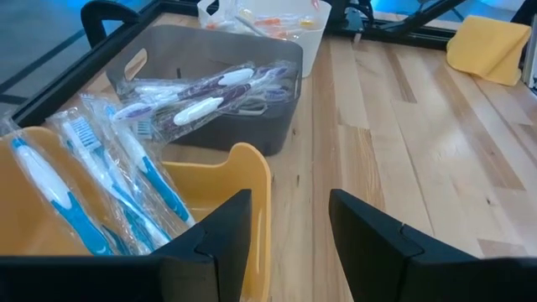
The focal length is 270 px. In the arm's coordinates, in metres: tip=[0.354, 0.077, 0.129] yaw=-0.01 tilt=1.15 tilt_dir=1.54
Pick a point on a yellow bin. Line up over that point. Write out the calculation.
Yellow bin: at (252, 168)
Going straight down, the gripper lands: below the image
Offset right in the image ≈ -0.021 m
Offset up in the image ≈ 0.081 m
Image right, in the arm's axes = (cos(yaw), sin(yaw)) = (cos(-0.01), sin(-0.01)) = (1.000, -0.010)
Image up, in the arm's axes = (-sin(yaw), cos(yaw)) = (0.010, 1.000)
Move = offset right × image right + offset up × image up = -0.021 × (1.000, -0.010) + 0.081 × (0.010, 1.000) = (-0.020, 0.081) m
New position = tip + move = (0.354, 0.077) + (-0.020, 0.081) = (0.334, 0.158) m
Length of the move = √((-0.020)² + 0.081²) = 0.083 m
Lined up before the move (within 0.02 m)? 0.083 ≥ 0.02, so no
